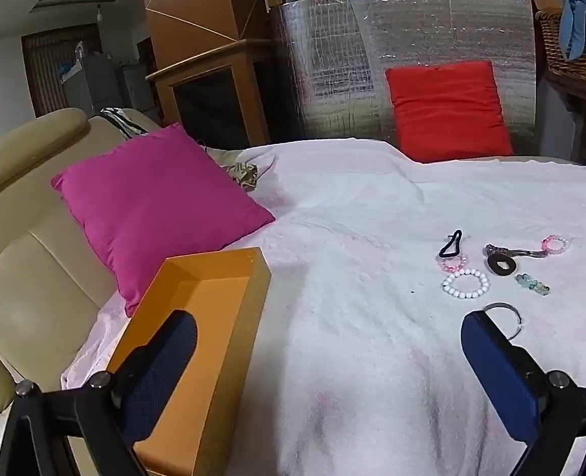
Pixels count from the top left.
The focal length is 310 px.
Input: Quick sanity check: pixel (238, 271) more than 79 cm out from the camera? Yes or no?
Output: No
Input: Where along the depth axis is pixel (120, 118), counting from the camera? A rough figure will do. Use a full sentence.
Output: The camera's distance to pixel (120, 118) comes out to 91 cm.
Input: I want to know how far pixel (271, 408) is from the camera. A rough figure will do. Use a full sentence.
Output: The estimated depth of pixel (271, 408) from the camera is 34 cm.
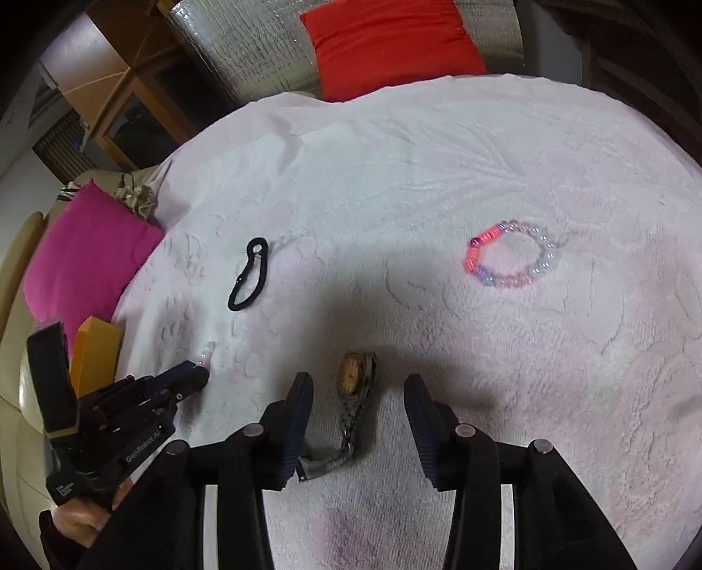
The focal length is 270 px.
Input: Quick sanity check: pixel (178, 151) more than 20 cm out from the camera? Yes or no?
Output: Yes
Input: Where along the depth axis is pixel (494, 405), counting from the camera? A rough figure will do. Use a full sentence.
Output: The camera's distance to pixel (494, 405) comes out to 11 cm.
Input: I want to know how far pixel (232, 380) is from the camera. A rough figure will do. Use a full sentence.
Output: The estimated depth of pixel (232, 380) from the camera is 19 cm.
